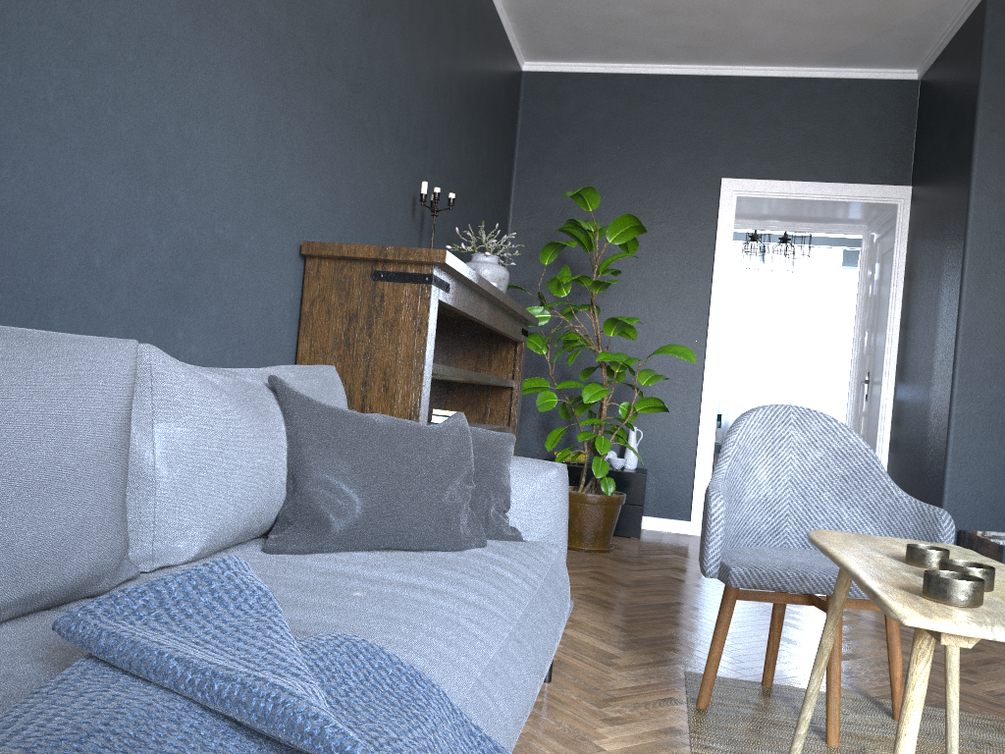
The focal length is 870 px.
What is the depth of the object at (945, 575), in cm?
126.0
